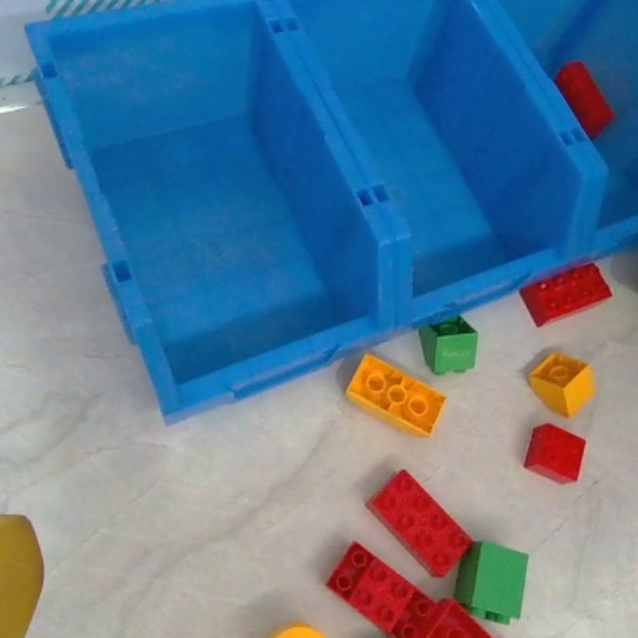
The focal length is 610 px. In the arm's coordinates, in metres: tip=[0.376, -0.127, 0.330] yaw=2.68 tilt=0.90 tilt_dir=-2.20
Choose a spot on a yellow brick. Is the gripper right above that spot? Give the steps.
Yellow brick: pixel (394, 394)
Where the gripper would land: (240, 580)
Offset right in the picture ≈ 0.098 m
Offset up in the picture ≈ 0.118 m
Picture right, in the arm's axes = (cos(yaw), sin(yaw)) = (cos(2.68), sin(2.68)) = (-0.895, 0.445)
Picture up, in the arm's axes = (-sin(yaw), cos(yaw)) = (-0.445, -0.895)
Move = offset right × picture right + offset up × picture up = 0.098 × (-0.895, 0.445) + 0.118 × (-0.445, -0.895) = (-0.140, -0.062) m
Goal = tip + move = (0.376, -0.127) + (-0.140, -0.062) = (0.236, -0.189) m
Distance to move = √((-0.140)² + (-0.062)²) = 0.153 m
Lined up (within 0.02 m)? 0.153 ≥ 0.02, so no
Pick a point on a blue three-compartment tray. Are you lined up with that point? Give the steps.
Blue three-compartment tray: pixel (377, 238)
Where the gripper would land: (240, 580)
Offset right in the picture ≈ 0.062 m
Offset up in the picture ≈ 0.177 m
Picture right, in the arm's axes = (cos(yaw), sin(yaw)) = (cos(2.68), sin(2.68)) = (-0.895, 0.445)
Picture up, in the arm's axes = (-sin(yaw), cos(yaw)) = (-0.445, -0.895)
Move = offset right × picture right + offset up × picture up = 0.062 × (-0.895, 0.445) + 0.177 × (-0.445, -0.895) = (-0.134, -0.131) m
Goal = tip + move = (0.376, -0.127) + (-0.134, -0.131) = (0.242, -0.258) m
Distance to move = √((-0.134)² + (-0.131)²) = 0.187 m
Lined up (within 0.02 m)? 0.187 ≥ 0.02, so no
